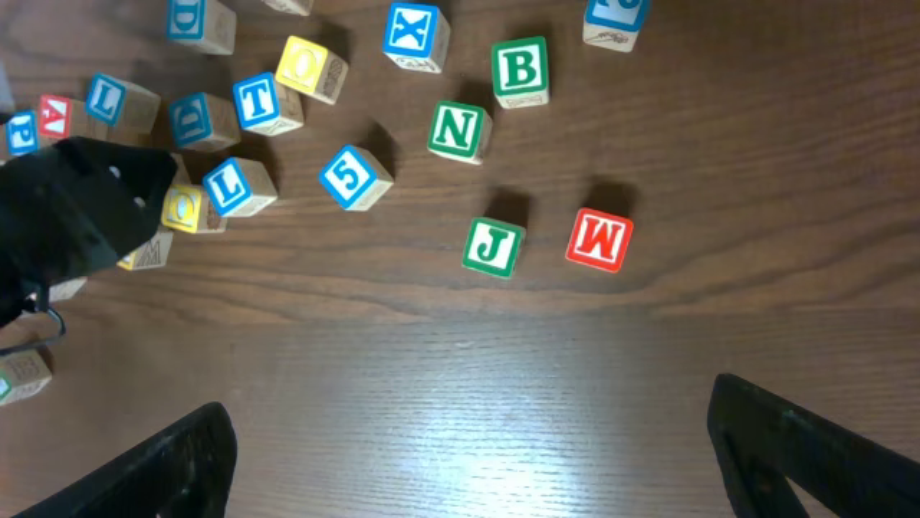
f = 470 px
Q1. Does the yellow cube at (311,72) fall outside a 0.52 m radius around the gripper's fingertips?
[1] No
[2] Yes
A1. [1]

Q2. Is the yellow cube at (311,72) to the left or right of the green-topped cube at (462,124) in the image?
[1] right
[2] left
A2. [2]

Q3. If the yellow cube at (311,72) stays put, which way does the green picture cube at (496,238) go to reach it, right or left?
[1] right
[2] left
A3. [2]

